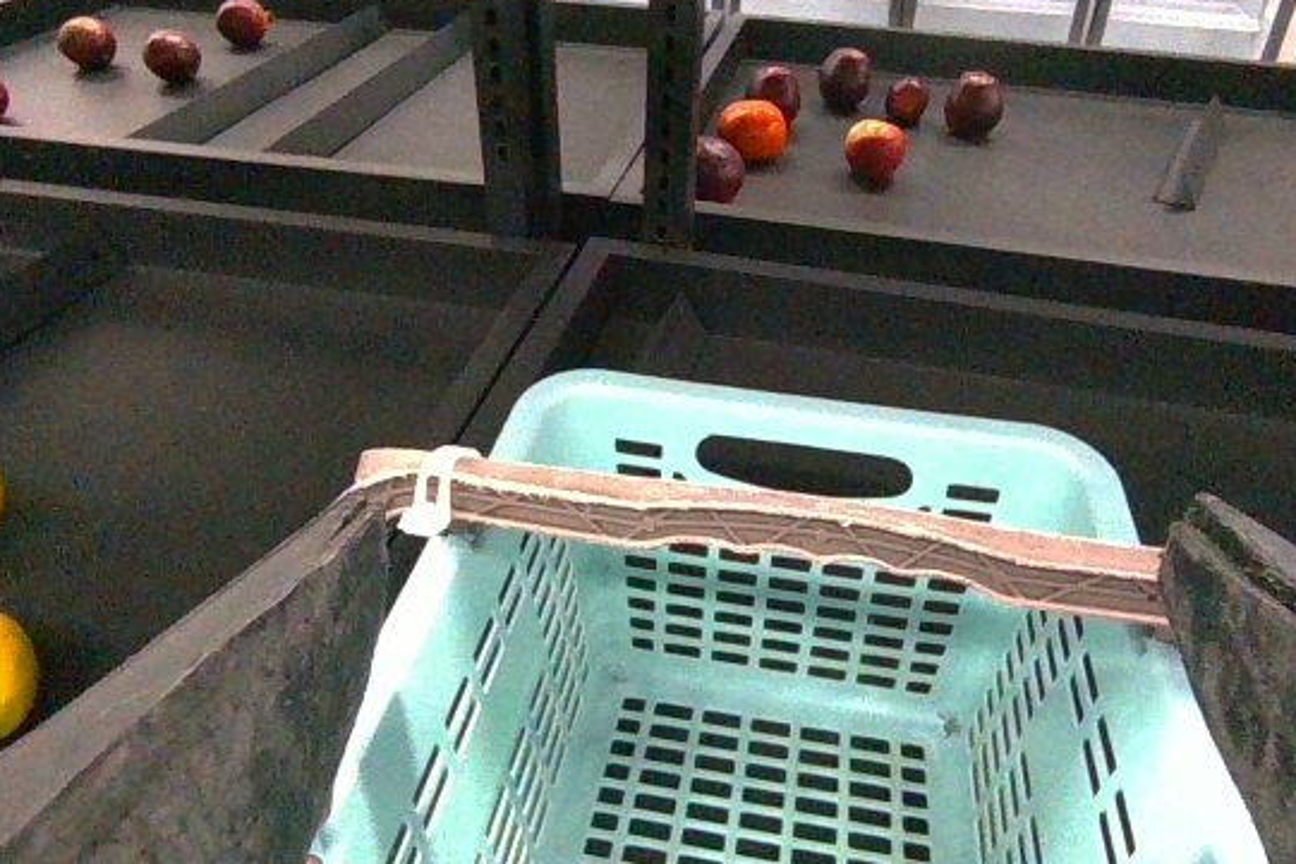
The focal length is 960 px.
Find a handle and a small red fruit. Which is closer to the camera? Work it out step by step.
Handle: at (925, 551), depth: about 23.7 cm
Small red fruit: at (875, 154), depth: about 117.9 cm
Comparison: 23.7 < 117.9
Closer: handle
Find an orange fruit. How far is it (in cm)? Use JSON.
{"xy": [755, 130], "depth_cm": 120.6}
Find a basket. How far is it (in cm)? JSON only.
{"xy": [973, 448], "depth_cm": 46.0}
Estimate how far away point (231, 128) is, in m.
1.30
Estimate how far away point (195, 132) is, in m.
1.24
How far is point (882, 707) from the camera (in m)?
0.54
